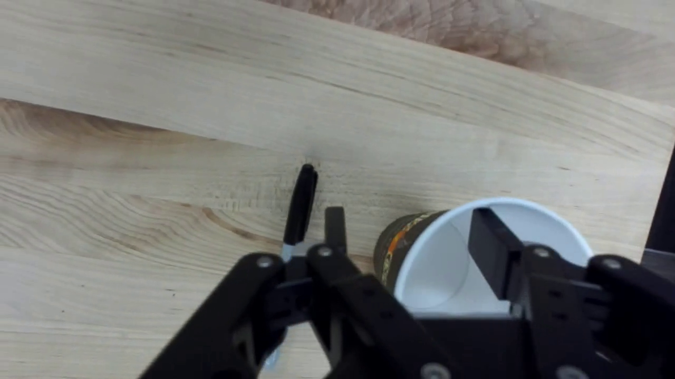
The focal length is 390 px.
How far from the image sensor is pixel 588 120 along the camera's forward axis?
26.6cm

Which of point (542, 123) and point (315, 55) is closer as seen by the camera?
point (315, 55)

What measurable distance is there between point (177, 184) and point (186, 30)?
0.090m

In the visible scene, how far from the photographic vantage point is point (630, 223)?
11.12 inches

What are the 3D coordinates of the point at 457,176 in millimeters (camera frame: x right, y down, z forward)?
(79, -10, 259)

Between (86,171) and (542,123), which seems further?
(542,123)

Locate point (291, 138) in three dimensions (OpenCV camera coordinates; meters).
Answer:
(-0.030, -0.033, 0.240)

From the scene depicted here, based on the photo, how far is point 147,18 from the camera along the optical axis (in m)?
0.220

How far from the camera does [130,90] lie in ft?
0.734

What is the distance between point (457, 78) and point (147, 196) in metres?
0.207

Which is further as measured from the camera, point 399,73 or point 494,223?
point 399,73

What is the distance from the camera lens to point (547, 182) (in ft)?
0.881

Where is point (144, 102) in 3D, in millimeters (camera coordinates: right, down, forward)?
(-114, -52, 225)

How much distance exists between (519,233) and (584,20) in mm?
178

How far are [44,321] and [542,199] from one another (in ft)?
1.083

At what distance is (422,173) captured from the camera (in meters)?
0.255

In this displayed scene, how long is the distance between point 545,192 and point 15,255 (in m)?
0.338

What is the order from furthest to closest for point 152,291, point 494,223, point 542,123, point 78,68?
1. point 542,123
2. point 152,291
3. point 78,68
4. point 494,223

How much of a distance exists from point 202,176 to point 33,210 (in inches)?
3.82

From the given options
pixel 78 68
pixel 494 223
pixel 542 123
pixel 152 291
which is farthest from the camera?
pixel 542 123

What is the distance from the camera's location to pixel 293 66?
0.768 ft

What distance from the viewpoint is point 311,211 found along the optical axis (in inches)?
9.75

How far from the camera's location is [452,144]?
255 mm
